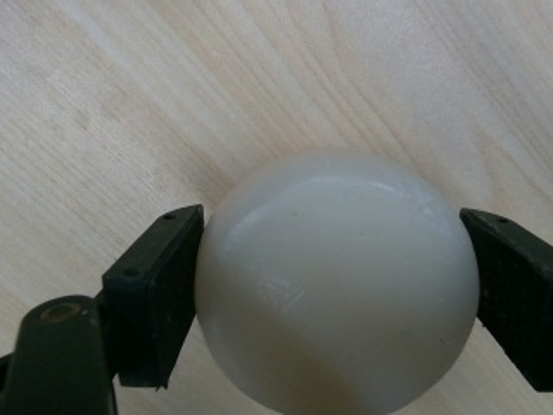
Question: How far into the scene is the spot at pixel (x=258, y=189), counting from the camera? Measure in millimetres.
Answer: The depth is 78 millimetres.

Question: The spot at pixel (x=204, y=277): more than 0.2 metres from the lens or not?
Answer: no

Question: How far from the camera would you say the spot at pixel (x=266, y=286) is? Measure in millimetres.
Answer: The depth is 78 millimetres.

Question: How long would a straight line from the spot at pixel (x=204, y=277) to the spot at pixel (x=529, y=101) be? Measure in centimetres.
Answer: Just about 11.5 centimetres.

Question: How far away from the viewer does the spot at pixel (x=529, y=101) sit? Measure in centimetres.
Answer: That's 11.7 centimetres.

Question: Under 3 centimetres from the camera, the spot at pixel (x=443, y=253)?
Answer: no

